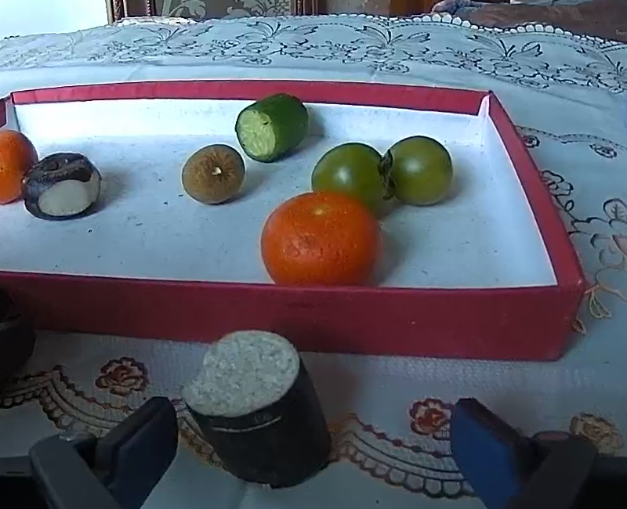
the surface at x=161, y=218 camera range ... 27.1cm
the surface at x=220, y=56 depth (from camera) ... 52.4cm
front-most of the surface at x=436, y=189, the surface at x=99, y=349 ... the surface at x=99, y=349
